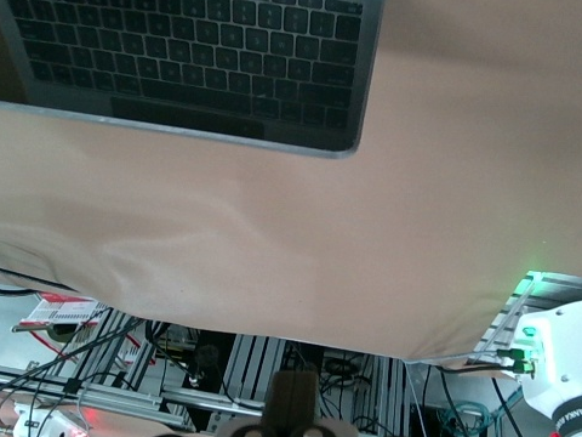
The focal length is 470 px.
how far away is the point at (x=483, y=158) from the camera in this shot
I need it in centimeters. 41.0 centimeters.
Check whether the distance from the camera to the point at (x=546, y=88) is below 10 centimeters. No.
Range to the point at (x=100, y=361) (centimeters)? 137.3 centimeters.
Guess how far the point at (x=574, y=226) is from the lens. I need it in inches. 17.6 inches.
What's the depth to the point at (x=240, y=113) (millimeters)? 402 millimeters.
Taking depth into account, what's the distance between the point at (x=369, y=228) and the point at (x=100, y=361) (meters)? 1.141 meters.
